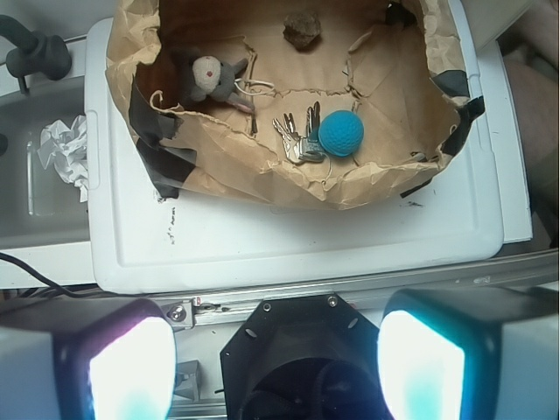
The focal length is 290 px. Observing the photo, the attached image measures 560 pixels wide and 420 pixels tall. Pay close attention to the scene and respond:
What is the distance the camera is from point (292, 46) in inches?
11.48

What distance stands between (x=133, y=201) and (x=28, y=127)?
17.8cm

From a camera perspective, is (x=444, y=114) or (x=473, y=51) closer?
(x=444, y=114)

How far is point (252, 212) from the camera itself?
0.28 metres

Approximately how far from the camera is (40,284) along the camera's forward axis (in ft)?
0.96

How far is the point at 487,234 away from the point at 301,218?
0.19 meters

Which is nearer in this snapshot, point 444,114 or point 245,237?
point 444,114

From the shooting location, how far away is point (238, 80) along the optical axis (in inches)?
10.75

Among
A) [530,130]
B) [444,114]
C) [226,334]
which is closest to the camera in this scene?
[444,114]

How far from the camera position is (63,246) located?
296 millimetres

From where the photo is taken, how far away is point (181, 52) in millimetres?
264

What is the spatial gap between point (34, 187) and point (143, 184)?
0.482 ft

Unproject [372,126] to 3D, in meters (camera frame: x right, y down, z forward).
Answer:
(0.106, -0.088, 0.285)

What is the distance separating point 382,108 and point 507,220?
17.0 cm

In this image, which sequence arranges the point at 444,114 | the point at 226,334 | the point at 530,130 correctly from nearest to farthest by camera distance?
the point at 444,114 < the point at 226,334 < the point at 530,130

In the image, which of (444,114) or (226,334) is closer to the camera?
(444,114)

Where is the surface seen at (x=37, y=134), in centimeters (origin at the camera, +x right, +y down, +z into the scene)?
(-27.0, -9.4, 31.9)

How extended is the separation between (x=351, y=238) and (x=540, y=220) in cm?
21.5

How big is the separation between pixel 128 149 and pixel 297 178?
0.666ft

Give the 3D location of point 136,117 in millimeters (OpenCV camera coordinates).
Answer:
(-80, -59, 174)

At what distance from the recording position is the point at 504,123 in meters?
0.28

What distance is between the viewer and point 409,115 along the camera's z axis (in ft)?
0.92

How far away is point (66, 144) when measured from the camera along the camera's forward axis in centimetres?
31.3
